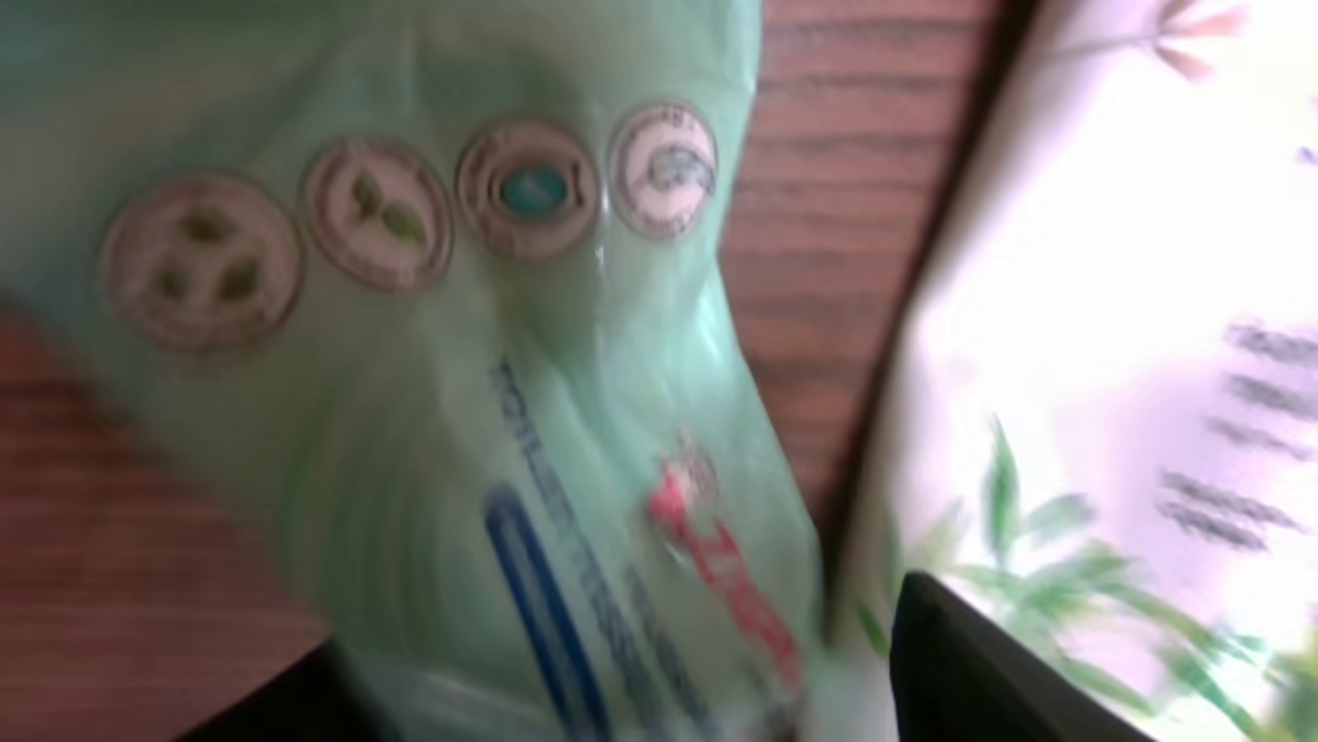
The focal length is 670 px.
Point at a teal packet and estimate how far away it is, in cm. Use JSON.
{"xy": [363, 207], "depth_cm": 8.3}
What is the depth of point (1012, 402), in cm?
8.9
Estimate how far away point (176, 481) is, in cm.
10.1
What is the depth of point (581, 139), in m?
0.082
